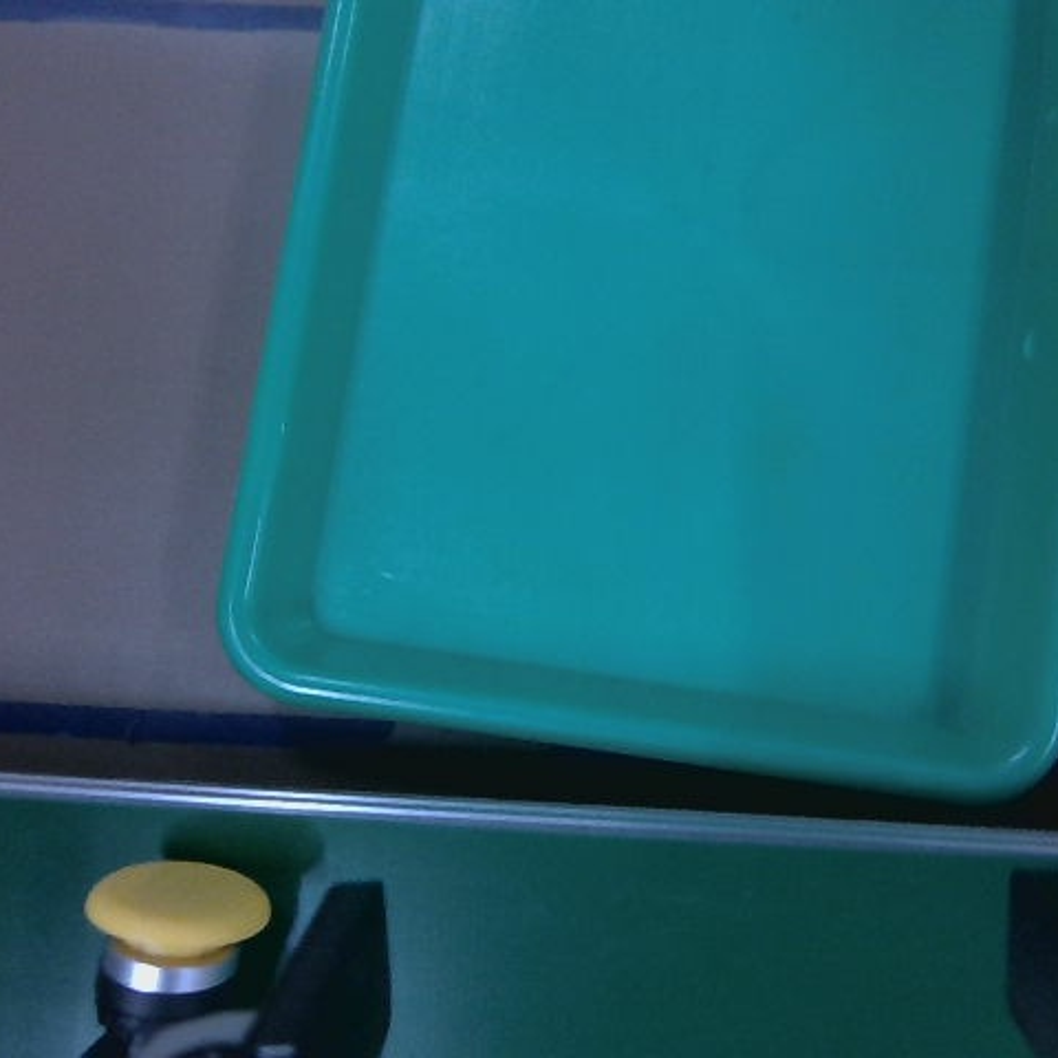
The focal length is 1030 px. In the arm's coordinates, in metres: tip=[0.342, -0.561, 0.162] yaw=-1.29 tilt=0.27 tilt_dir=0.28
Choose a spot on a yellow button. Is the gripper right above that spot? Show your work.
Yellow button: pixel (173, 909)
Spot straight below the gripper: (665, 823)
Error right in the image ≈ -0.120 m
Error up in the image ≈ -0.018 m
Image right, in the arm's axes = (cos(yaw), sin(yaw)) = (cos(-1.29), sin(-1.29)) = (0.277, -0.961)
Image up, in the arm's axes = (-sin(yaw), cos(yaw)) = (0.961, 0.277)
Move = error right × image right + error up × image up = -0.120 × (0.277, -0.961) + (-0.018) × (0.961, 0.277) = (-0.051, 0.110) m
New position = tip + move = (0.342, -0.561) + (-0.051, 0.110) = (0.291, -0.451) m
Distance to move = √((-0.051)² + 0.110²) = 0.121 m
Lined up (within 0.02 m)? 0.121 ≥ 0.02, so no
